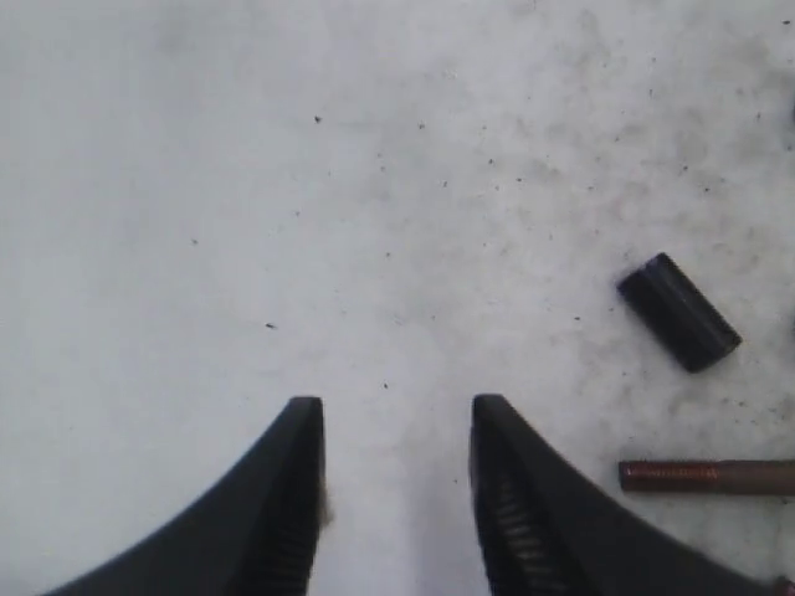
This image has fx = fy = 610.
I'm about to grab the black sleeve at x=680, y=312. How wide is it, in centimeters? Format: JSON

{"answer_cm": 1.8}

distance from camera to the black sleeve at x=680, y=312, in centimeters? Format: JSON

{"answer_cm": 17.6}

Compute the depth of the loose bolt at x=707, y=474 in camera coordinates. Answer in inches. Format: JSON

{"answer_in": 7.0}

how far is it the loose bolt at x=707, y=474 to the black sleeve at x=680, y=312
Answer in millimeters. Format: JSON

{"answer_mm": 48}

